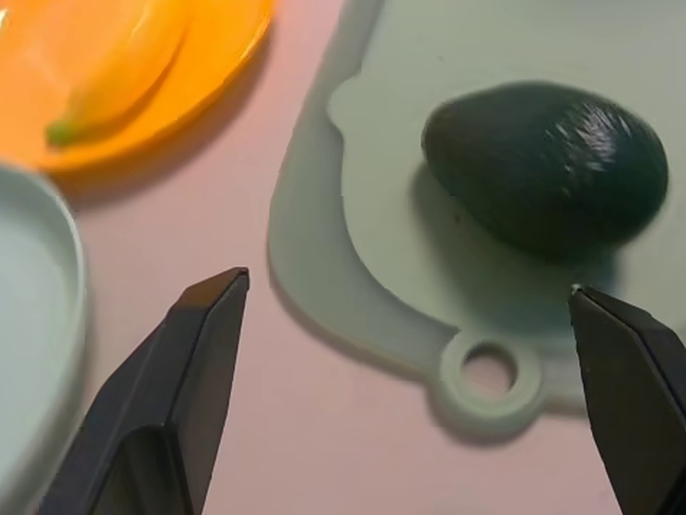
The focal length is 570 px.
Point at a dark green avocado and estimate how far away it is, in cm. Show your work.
Position in the image: (555, 168)
Edges: (512, 244), (573, 90)
Apparent span = √((573 - 512)² + (244 - 90)²) = 166 px
Physical span ≈ 5.1 cm
Depth = focal length × physical span / apparent span = 570 × 5.1 / 166 = 17.5 cm
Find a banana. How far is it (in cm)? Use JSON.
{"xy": [152, 20], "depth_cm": 28.5}
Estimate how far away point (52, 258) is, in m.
0.256
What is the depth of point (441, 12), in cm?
27.4
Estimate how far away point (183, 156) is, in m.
0.275
